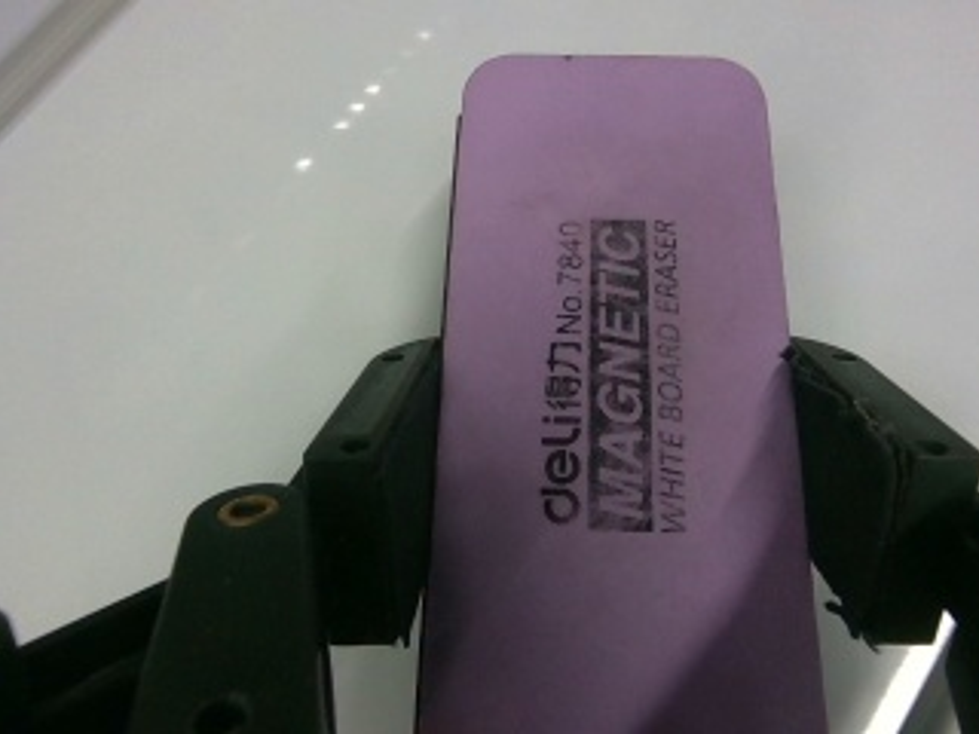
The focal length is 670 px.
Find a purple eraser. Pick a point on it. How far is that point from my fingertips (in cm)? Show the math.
Where the fingertips would meet: at (604, 411), depth ≈ 11.4 cm
Purple eraser: at (622, 591), depth ≈ 7.6 cm
Ahead = object depth − fingertip depth = 7.6 − 11.4 = -3.8 cm
Right of the fingertips ≈ -0.1 cm
Down from the fingertips ≈ 1.8 cm
Straight-line distance = √(ahead² + right² + down²) = √((-3.8)² + (-0.1)² + 1.8²) = 4.2 cm
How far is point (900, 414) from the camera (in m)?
0.071
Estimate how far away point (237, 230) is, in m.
0.149
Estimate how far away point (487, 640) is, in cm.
7.5
